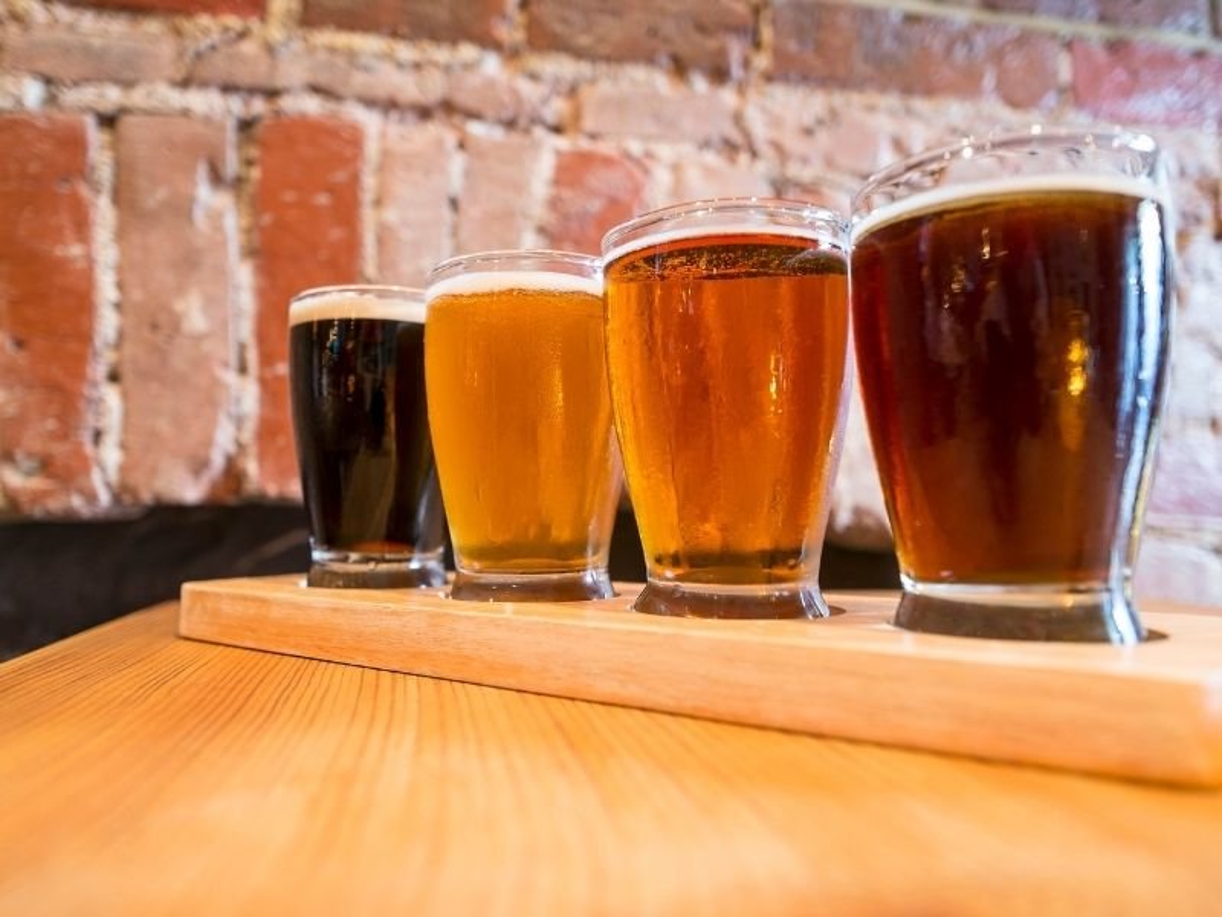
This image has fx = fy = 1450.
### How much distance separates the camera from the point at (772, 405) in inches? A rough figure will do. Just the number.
13

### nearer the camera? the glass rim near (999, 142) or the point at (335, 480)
glass rim near (999, 142)

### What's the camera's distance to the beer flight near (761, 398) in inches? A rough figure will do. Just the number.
13

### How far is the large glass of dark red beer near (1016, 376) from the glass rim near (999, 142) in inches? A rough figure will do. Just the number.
2

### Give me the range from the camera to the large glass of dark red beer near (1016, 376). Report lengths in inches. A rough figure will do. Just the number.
11

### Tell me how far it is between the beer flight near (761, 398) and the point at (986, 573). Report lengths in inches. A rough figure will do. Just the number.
3

